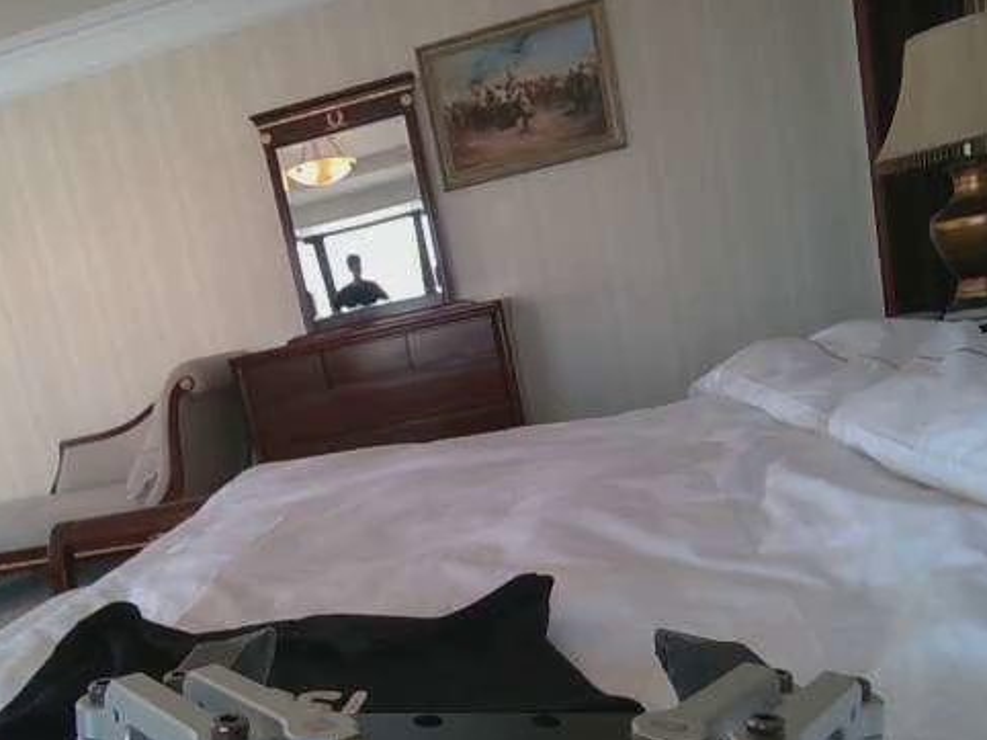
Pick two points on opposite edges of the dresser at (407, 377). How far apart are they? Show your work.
Physical span ≈ 113.5 cm
Edge pixels: (246, 406), (513, 359)
Apparent span = √((513 - 246)² + (406 - 359)²) = 271 px
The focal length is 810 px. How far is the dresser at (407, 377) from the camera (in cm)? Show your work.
Depth = focal length · physical span / apparent span = 810 · 113.5 / 271 = 339.2 cm
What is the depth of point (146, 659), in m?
0.769
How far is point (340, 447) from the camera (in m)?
3.378
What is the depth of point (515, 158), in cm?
349.1
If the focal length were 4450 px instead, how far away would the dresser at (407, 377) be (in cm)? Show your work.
Depth = focal length · physical span / apparent span = 4450 · 113.5 / 271 = 1863.7 cm
